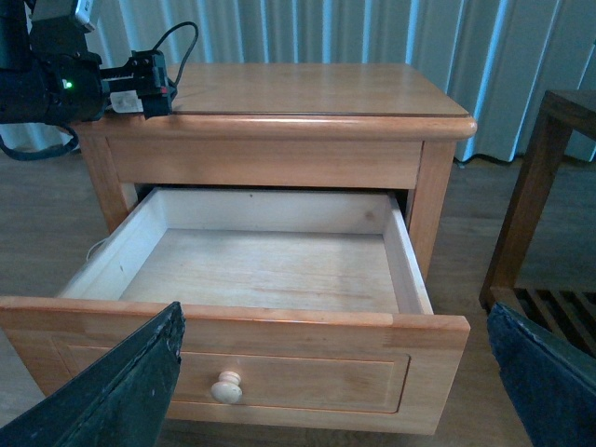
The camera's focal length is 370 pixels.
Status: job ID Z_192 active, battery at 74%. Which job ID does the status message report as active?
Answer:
Z_192
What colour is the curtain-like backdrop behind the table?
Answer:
Pale blue
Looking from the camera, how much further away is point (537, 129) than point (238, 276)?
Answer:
0.151 meters
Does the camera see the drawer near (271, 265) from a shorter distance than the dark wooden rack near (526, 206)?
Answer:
Yes
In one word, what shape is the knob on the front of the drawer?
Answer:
Round
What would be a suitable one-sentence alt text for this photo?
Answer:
A wooden table with its empty drawer pulled open, in front of a pale backdrop, with parts of a robot visible at the edges.
